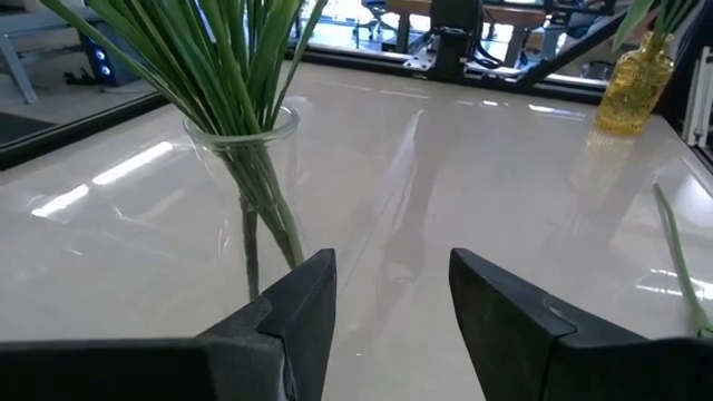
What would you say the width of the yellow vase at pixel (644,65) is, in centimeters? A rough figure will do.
Approximately 8 cm

